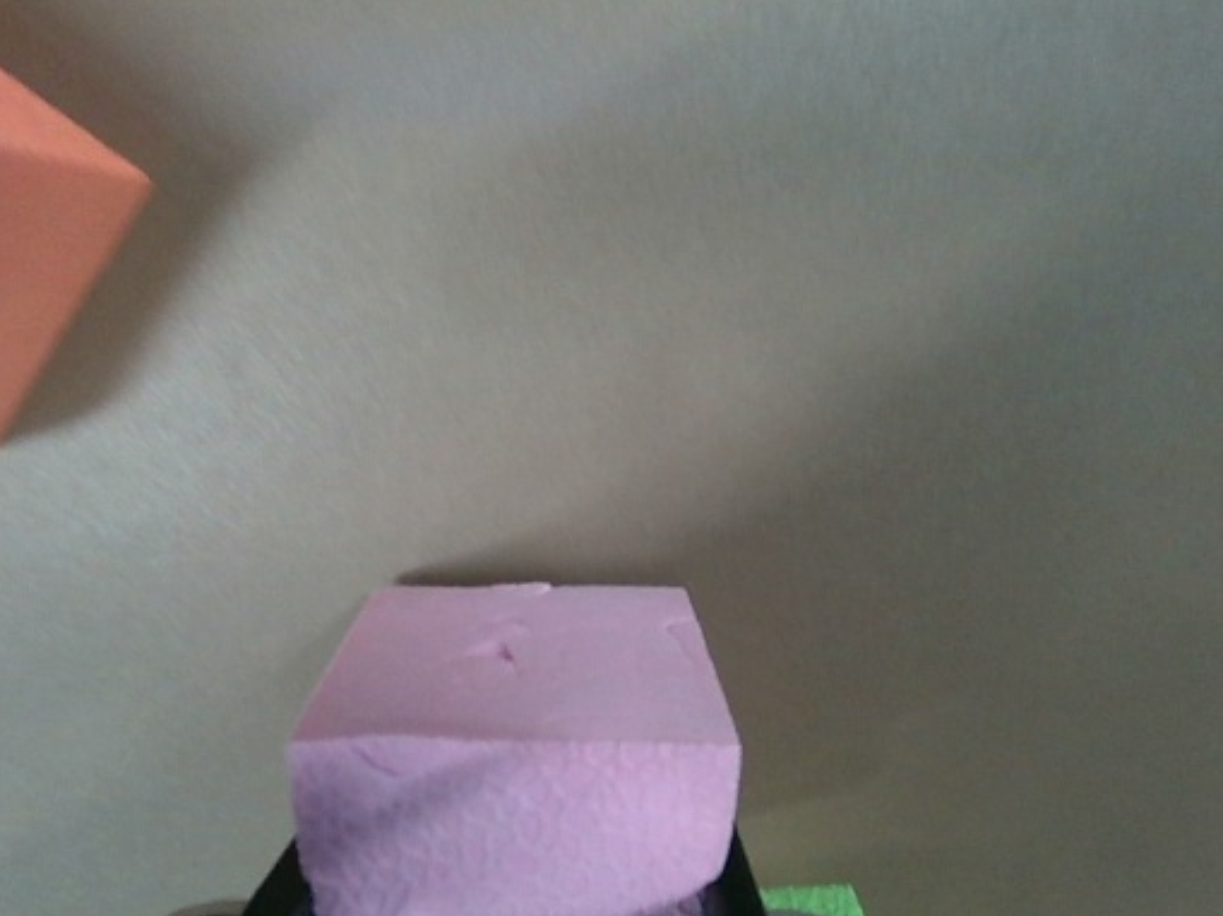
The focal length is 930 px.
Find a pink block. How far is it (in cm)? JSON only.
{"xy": [515, 758], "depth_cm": 12.6}
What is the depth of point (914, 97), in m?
0.163
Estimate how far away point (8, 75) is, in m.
0.159
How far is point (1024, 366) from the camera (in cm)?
17.6
